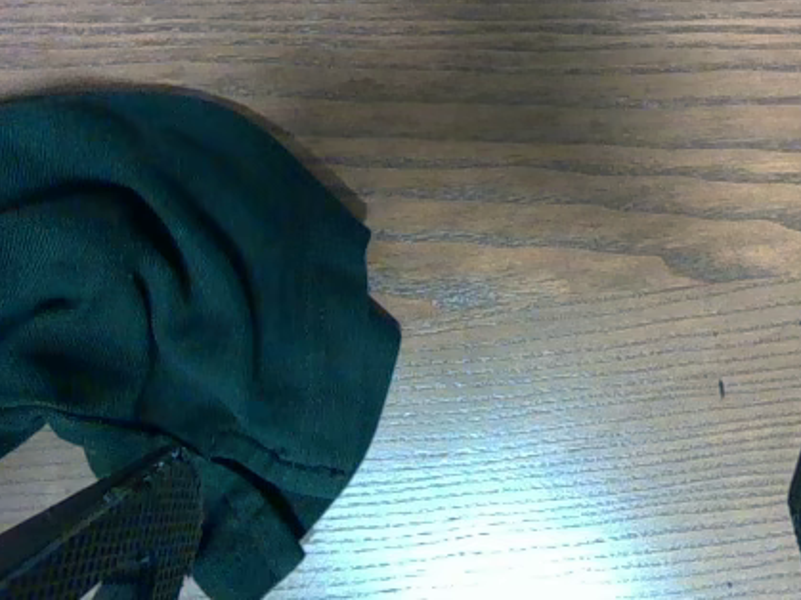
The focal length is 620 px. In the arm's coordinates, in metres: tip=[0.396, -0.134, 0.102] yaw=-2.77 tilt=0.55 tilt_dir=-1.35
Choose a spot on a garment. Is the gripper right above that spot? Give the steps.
Garment: pixel (119, 300)
Where the gripper would land: (448, 387)
Error right in the picture ≈ -0.094 m
Error up in the picture ≈ 0.027 m
Picture right, in the arm's axes = (cos(yaw), sin(yaw)) = (cos(-2.77), sin(-2.77)) = (-0.932, -0.363)
Picture up, in the arm's axes = (-sin(yaw), cos(yaw)) = (0.363, -0.932)
Move = error right * picture right + error up * picture up = -0.094 * (-0.932, -0.363) + 0.027 * (0.363, -0.932) = (0.097, 0.009) m
New position = tip + move = (0.396, -0.134) + (0.097, 0.009) = (0.493, -0.125) m
Distance to move = sqrt(0.097^2 + 0.009^2) = 0.097 m
Lined up (within 0.02 m)? 0.097 >= 0.02, so no
